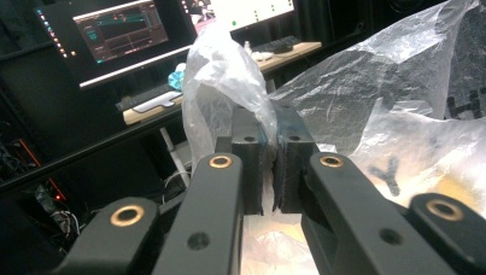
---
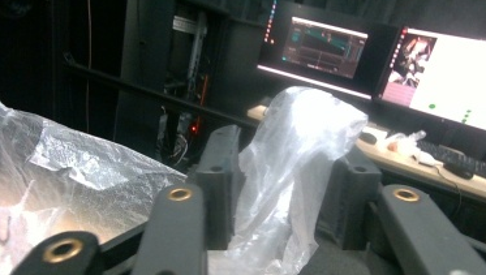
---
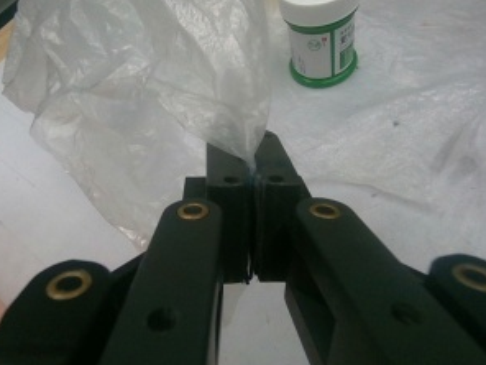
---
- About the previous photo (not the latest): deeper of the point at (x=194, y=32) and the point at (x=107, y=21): The point at (x=194, y=32)
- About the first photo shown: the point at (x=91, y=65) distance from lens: 4 ft
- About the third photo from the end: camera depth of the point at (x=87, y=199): 6 ft
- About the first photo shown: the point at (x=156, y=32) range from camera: 4 ft
